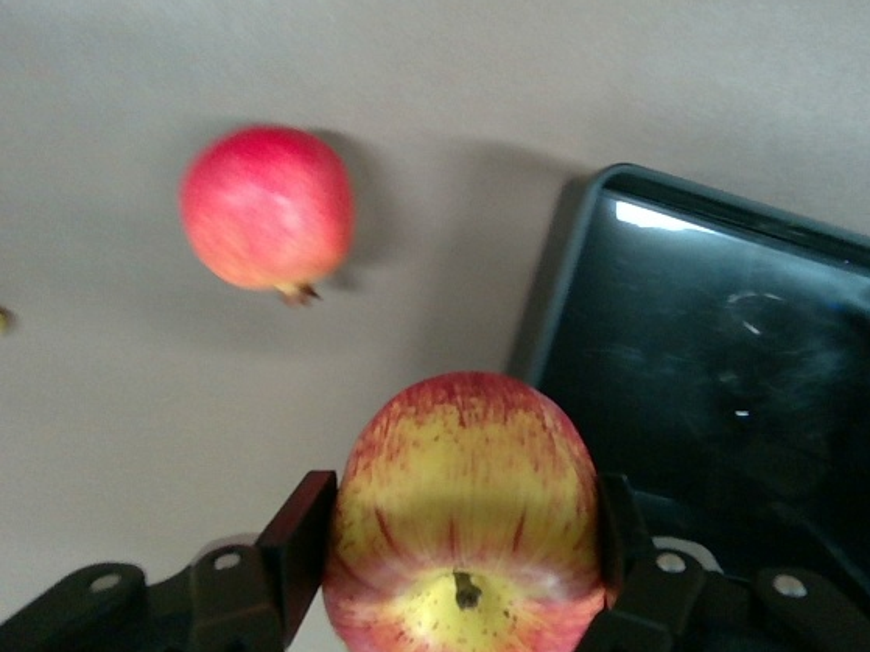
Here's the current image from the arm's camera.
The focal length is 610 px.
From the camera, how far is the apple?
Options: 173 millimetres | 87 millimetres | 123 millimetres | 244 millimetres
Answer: 123 millimetres
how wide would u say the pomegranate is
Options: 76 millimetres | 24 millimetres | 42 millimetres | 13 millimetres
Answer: 76 millimetres
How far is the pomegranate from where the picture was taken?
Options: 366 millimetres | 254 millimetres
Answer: 254 millimetres
